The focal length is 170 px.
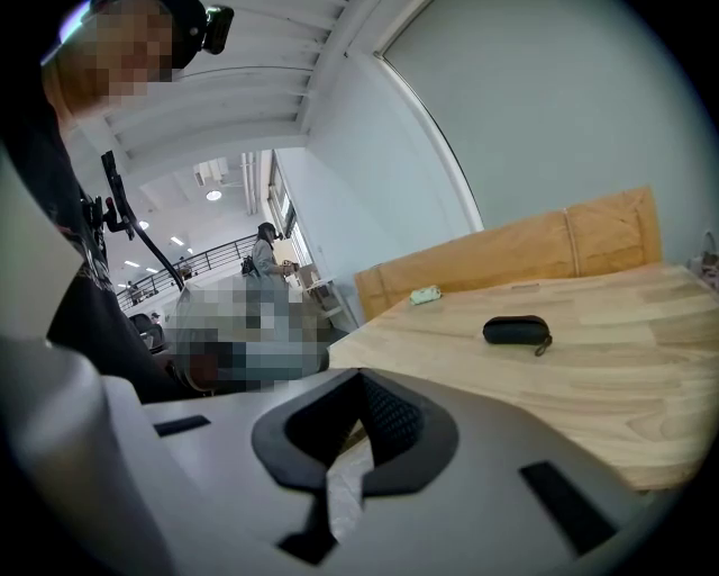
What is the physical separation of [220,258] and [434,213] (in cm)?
621.7

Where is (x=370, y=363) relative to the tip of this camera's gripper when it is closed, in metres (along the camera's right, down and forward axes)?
(0.042, 0.210, 0.415)

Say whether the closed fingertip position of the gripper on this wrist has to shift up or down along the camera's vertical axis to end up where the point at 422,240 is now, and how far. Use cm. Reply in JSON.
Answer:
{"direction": "up", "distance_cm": 31.8}

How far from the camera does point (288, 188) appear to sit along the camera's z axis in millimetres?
2550

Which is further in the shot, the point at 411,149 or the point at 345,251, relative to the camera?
the point at 345,251

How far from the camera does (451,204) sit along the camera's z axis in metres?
0.76

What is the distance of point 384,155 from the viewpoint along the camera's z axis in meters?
0.95

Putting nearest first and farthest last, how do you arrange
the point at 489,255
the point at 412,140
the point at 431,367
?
the point at 431,367 < the point at 489,255 < the point at 412,140

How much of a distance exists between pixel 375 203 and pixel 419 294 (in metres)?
0.75

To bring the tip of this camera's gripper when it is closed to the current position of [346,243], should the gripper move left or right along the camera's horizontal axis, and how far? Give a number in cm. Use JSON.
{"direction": "left", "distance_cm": 12.6}

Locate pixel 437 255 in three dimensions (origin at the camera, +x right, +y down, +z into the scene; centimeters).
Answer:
(43.7, -15.4, 89.3)

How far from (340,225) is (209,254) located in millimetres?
5380

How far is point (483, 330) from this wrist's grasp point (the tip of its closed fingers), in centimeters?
43.7

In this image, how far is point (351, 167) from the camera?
1242mm

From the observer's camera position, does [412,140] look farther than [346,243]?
No

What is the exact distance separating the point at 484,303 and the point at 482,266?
0.22m

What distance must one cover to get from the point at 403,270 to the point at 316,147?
1.62m

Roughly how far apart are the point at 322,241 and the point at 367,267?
898 mm

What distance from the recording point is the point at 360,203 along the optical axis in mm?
1332

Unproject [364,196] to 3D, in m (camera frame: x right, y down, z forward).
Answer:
(0.041, -0.690, 1.255)

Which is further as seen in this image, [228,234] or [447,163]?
[228,234]

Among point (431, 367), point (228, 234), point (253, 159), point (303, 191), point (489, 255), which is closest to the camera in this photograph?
point (431, 367)

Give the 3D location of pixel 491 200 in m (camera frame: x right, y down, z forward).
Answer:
(0.695, -0.435, 0.707)

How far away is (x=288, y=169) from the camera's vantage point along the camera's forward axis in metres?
2.33

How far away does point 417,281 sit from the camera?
1.07 metres

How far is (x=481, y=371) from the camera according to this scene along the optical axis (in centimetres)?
30.3

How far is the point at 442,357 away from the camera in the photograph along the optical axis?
413 mm
